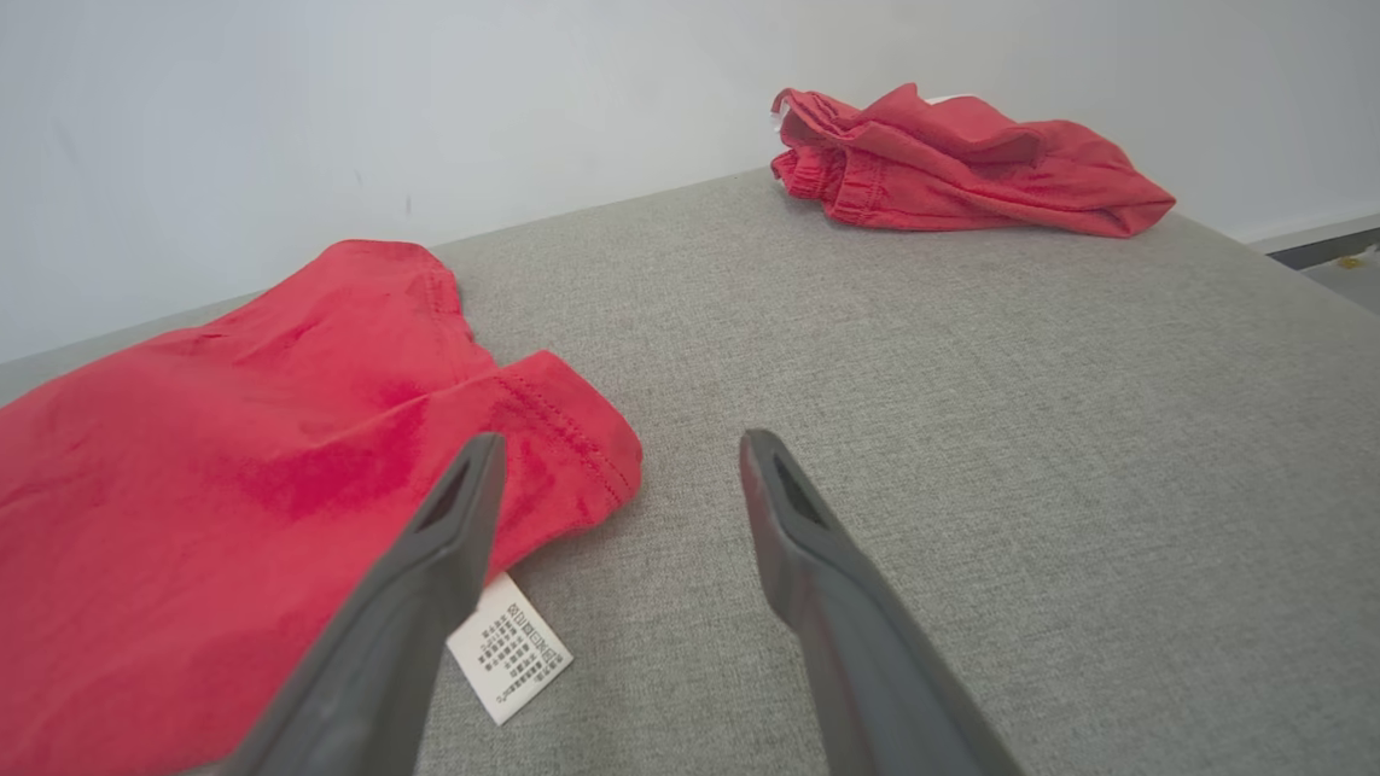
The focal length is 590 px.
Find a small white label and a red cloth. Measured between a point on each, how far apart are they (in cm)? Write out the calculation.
Small white label: at (511, 652), depth ≈ 16.5 cm
Red cloth: at (124, 547), depth ≈ 19.7 cm
Offset across the image ≈ 14.4 cm
Depth offset = 19.7 - 16.5 = 3.2 cm
Distance = √(offset across the image² + depth offset²) = √(14.4² + 3.2²) = 14.8 cm
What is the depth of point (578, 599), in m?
0.17
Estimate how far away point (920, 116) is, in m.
0.28
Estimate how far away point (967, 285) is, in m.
0.25
